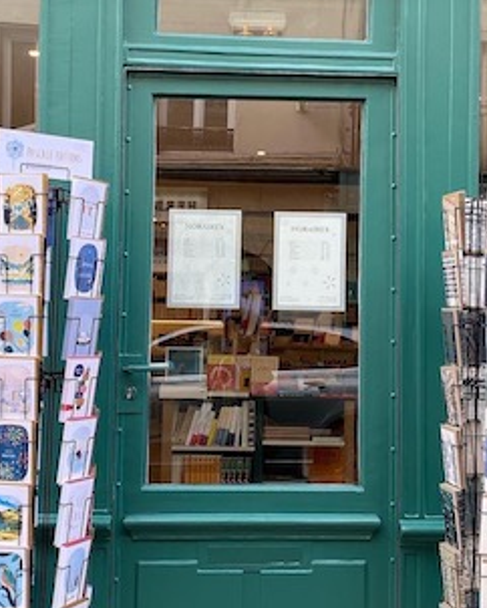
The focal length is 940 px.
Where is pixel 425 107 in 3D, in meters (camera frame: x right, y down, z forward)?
(0.73, -0.78, 3.73)

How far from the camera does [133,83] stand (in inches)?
148

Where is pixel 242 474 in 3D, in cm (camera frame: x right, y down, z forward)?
(0, 68, 381)

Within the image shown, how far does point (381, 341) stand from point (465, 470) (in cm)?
81

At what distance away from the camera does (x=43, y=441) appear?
334 centimetres

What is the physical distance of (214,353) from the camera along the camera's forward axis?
12.6 ft

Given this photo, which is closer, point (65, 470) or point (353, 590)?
point (65, 470)

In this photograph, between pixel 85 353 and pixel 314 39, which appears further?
pixel 314 39

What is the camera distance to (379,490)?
12.3ft

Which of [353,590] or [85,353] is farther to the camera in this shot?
[353,590]

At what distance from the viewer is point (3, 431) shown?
3.00m

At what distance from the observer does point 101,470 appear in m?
3.67

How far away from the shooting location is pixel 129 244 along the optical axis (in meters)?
3.74

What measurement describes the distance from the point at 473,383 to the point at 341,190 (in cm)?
112

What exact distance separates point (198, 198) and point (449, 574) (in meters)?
1.73

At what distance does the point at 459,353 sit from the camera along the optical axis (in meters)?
3.07

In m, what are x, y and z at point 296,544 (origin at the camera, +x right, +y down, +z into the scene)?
(0.21, 0.94, 3.72)

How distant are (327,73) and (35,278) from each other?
1.52 m

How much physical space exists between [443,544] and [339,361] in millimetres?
868

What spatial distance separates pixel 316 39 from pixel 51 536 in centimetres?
219

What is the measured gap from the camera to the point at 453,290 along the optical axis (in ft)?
10.2
